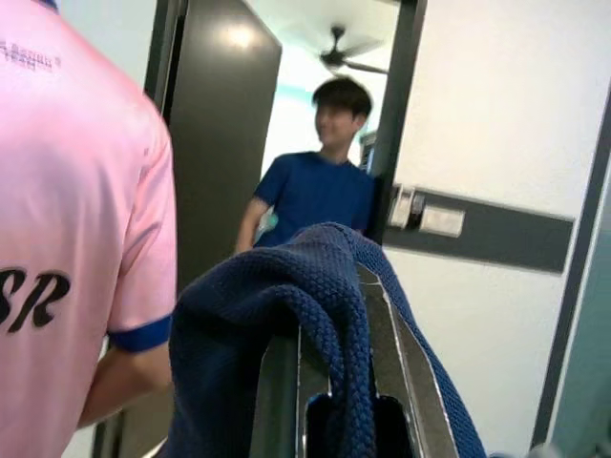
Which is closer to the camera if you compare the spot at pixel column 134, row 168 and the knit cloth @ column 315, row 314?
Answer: Between the spot at pixel column 134, row 168 and the knit cloth @ column 315, row 314, the one that comes first in depth is the knit cloth @ column 315, row 314.
